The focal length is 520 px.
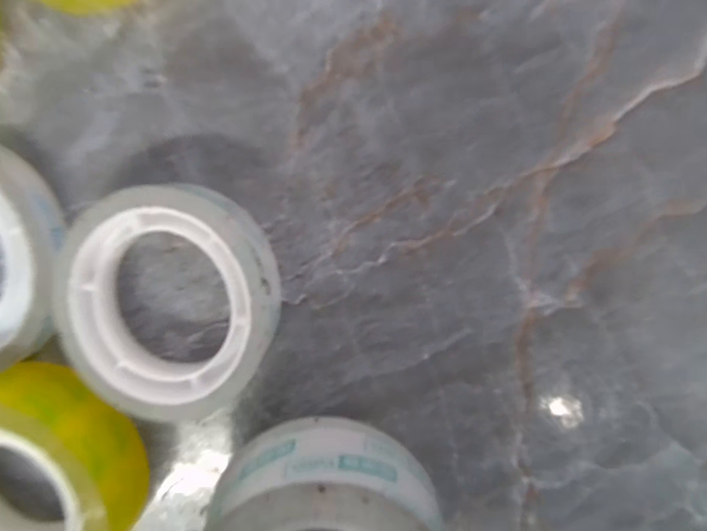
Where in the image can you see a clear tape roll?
(329, 482)

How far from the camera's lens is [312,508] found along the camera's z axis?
74 mm

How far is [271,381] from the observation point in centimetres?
10.9

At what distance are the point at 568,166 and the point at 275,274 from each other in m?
0.059

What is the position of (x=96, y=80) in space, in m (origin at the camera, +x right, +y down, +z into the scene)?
(-0.051, -0.034, 0.100)

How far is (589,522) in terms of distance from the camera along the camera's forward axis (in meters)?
0.113

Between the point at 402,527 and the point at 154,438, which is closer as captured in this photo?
the point at 402,527

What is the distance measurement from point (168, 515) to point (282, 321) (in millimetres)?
52

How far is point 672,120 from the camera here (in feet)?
0.325

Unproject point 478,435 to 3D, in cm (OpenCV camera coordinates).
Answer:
(2.6, 3.3, 11.0)

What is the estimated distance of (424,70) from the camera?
0.322 ft

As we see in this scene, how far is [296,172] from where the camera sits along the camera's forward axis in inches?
4.01

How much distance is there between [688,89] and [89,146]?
0.113m

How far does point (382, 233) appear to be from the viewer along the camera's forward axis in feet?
0.339

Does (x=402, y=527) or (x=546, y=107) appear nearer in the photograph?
(x=402, y=527)

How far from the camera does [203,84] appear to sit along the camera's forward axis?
9.9 centimetres

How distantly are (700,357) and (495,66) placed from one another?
2.58 inches
